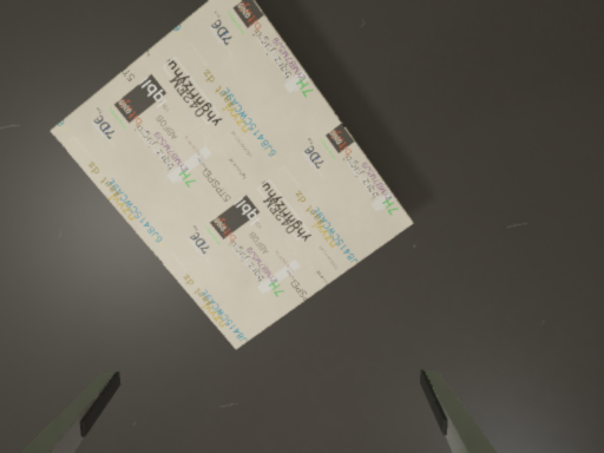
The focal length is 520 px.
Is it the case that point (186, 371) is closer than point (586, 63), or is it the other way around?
point (586, 63)

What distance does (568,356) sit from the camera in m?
0.466

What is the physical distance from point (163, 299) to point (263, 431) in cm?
15.5

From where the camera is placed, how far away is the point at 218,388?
46.6cm

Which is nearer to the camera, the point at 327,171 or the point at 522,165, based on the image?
the point at 327,171

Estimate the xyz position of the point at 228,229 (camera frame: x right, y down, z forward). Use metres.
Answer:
(-0.054, 0.002, 0.379)

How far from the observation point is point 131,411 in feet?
1.539

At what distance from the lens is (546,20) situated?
1.318 ft

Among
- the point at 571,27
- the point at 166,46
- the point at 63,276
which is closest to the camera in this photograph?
the point at 166,46

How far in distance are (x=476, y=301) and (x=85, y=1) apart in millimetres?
399

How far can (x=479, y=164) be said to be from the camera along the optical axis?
16.76 inches

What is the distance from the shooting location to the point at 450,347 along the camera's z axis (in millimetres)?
462

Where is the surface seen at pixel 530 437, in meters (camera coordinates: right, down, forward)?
(0.214, 0.197, 0.484)

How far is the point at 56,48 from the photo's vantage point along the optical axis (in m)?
0.399

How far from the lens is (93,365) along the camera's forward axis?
1.504 ft

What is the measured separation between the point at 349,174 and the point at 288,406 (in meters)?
0.230

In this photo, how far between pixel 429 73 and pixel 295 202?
152mm
